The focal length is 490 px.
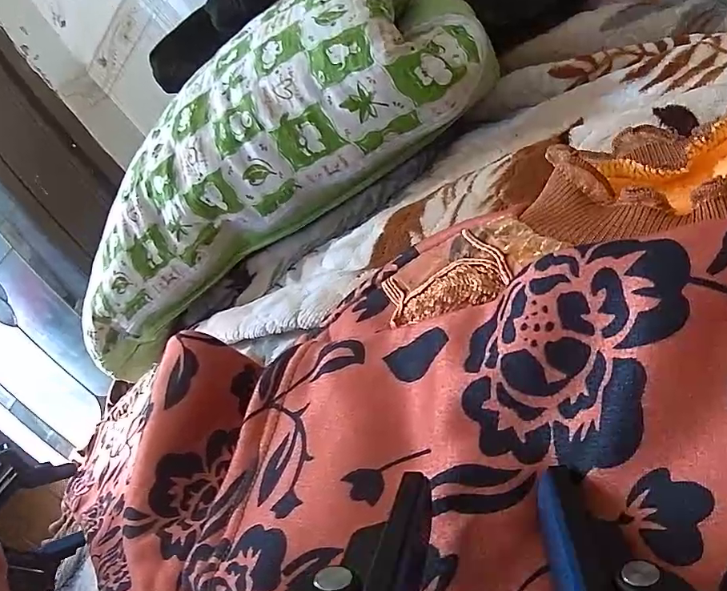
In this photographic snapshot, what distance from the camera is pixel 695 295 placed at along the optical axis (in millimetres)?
95

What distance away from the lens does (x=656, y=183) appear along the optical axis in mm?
148

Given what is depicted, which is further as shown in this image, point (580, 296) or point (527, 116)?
point (527, 116)

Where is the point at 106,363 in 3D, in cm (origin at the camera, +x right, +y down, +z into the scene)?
(-30.1, 6.7, 50.7)

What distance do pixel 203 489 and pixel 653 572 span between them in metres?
0.198

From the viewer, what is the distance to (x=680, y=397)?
3.40 inches

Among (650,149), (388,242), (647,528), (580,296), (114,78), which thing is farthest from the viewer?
(114,78)

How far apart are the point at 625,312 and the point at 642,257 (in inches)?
0.69

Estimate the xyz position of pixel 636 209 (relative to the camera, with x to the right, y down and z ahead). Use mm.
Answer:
(87, -30, 141)

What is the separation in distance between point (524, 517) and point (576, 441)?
0.021 meters

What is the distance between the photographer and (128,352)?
1.620 feet

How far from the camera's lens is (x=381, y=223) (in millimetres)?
306

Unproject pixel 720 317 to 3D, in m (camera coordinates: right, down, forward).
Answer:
(0.080, 0.003, 0.090)

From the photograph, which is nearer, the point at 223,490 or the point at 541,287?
the point at 541,287

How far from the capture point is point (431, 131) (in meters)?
0.323

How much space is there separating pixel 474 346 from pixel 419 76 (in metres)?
0.210

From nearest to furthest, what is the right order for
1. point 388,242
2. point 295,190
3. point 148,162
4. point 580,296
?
point 580,296, point 388,242, point 295,190, point 148,162

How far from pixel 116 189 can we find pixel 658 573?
3.925 feet

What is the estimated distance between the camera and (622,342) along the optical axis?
10.3 centimetres

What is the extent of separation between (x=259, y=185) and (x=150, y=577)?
0.269 m

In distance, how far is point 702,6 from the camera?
0.247 metres

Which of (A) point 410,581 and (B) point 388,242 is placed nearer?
(A) point 410,581

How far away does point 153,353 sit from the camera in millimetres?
502
